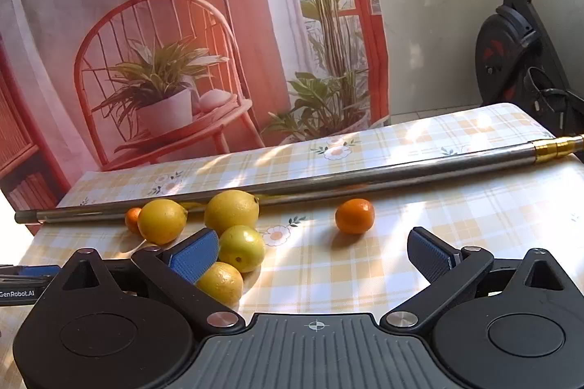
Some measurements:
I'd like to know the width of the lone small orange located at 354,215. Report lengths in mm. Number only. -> 40
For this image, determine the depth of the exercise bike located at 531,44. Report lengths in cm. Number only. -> 75.2
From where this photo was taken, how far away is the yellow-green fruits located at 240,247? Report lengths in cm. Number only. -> 27.0
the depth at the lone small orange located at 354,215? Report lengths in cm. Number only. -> 29.1
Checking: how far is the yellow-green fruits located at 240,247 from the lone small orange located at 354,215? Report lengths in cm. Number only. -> 11.2
